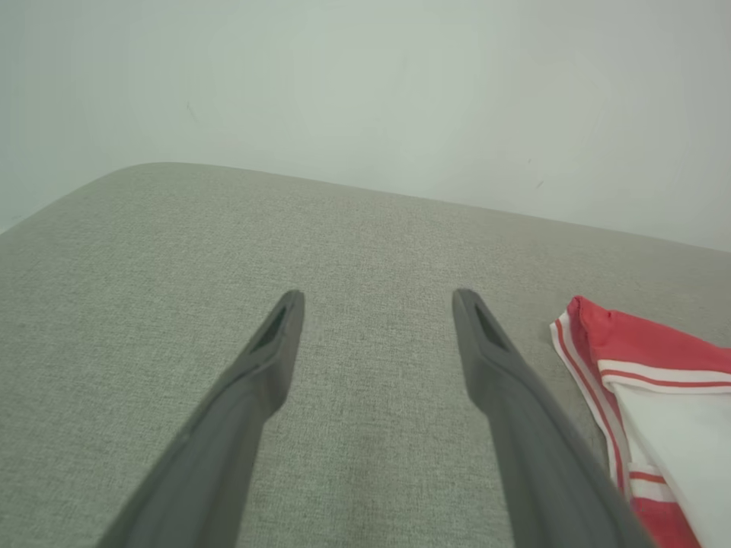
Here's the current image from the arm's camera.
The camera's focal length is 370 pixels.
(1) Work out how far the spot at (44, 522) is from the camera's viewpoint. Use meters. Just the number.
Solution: 0.152
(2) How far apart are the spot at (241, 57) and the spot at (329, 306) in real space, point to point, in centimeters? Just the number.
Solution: 47.4
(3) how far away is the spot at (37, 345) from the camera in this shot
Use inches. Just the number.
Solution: 8.6
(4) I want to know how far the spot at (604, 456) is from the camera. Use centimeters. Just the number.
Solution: 20.1
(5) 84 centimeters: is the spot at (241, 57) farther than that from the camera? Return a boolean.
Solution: False
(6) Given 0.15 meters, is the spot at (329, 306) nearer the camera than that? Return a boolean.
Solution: False
